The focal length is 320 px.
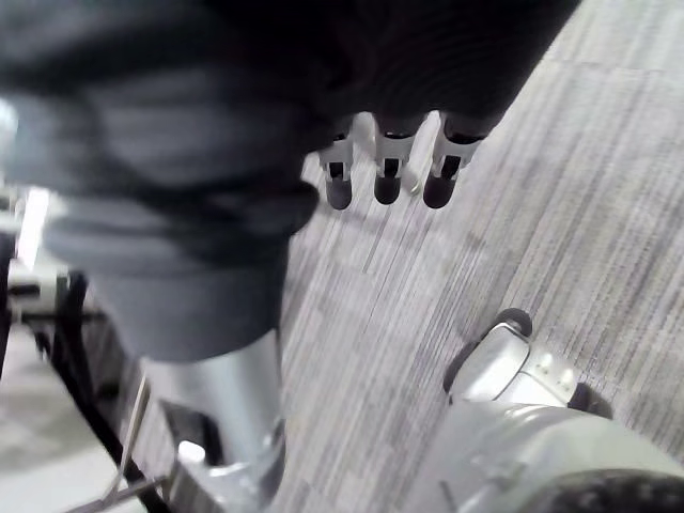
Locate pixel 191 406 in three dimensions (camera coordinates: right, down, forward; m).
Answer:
(-0.034, 0.033, 0.077)

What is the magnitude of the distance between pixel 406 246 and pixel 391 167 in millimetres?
481

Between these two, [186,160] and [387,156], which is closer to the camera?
[186,160]

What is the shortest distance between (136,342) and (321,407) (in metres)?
0.66

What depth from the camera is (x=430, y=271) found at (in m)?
0.60

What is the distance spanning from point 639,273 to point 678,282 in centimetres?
4.5

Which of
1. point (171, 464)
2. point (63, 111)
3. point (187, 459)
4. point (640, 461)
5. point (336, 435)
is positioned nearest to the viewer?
point (63, 111)

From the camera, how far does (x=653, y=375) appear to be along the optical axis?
0.44 m

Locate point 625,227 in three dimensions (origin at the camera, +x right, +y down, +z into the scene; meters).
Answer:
(0.438, -0.062, 0.481)

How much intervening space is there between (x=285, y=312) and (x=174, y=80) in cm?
73.4

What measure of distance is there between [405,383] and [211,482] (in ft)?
1.84

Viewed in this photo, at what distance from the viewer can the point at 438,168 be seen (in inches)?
6.00

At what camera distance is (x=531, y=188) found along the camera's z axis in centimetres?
54.7

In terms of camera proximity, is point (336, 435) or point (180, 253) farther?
point (336, 435)

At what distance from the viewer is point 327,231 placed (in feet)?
2.40

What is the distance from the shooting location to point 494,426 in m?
0.21

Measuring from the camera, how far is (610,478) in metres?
0.13

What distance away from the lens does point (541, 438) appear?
6.86 inches

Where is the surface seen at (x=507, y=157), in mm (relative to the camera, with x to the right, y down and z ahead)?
(308, -196, 572)

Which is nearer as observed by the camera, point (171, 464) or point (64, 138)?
point (64, 138)

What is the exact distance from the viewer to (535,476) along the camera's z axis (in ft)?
0.50

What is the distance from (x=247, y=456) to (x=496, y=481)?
0.479 ft

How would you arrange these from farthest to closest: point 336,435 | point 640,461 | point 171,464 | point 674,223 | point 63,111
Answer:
point 171,464 > point 336,435 > point 674,223 > point 640,461 > point 63,111
